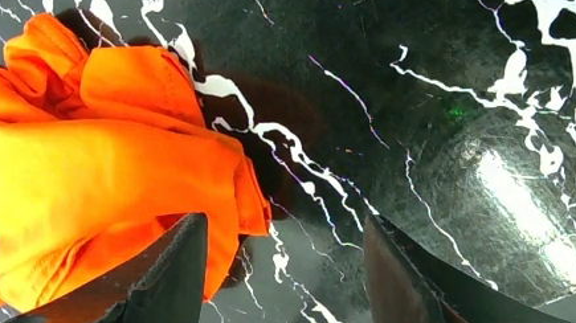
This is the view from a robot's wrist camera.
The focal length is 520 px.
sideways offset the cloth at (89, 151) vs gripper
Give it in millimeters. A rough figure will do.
left: 97

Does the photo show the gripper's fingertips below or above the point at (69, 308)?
above

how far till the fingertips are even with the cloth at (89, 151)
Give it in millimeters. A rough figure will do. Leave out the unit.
87

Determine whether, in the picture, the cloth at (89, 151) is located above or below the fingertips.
above

